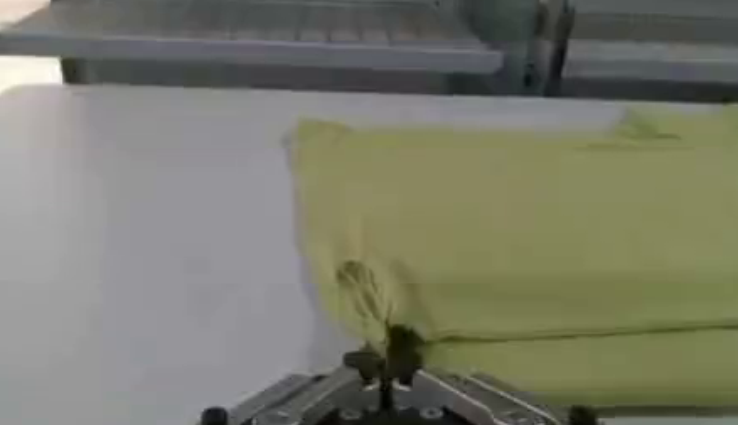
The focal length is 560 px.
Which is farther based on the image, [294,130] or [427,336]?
[294,130]

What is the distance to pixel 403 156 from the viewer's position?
0.40 metres

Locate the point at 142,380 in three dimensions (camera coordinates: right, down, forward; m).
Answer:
(-0.088, 0.065, 0.210)

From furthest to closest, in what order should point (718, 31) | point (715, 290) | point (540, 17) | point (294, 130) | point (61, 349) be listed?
1. point (718, 31)
2. point (540, 17)
3. point (294, 130)
4. point (715, 290)
5. point (61, 349)

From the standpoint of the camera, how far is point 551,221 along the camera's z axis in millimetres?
336

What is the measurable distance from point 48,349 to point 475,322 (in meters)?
0.18

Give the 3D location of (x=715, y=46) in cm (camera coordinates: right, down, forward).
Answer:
(68.1, -32.6, 112.2)

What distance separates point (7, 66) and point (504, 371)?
1.61 metres

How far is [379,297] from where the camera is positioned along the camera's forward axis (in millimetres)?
254

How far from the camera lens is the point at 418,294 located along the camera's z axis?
263 mm

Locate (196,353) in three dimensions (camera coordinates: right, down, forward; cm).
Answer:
(-7.1, 5.8, 22.4)

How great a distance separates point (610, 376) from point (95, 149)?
1.154 ft

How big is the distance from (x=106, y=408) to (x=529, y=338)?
174mm

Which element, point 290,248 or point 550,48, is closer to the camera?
point 290,248

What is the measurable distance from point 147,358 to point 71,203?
0.484 ft

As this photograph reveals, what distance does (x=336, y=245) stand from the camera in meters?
0.29

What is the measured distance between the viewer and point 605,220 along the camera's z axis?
13.50 inches

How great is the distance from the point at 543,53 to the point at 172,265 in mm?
759

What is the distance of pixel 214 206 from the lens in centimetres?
32.9

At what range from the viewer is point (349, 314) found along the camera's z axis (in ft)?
0.81

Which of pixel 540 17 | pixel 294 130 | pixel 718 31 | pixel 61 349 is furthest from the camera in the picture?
pixel 718 31

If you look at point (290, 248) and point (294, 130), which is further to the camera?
point (294, 130)

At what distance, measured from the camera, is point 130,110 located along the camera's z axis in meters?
0.46
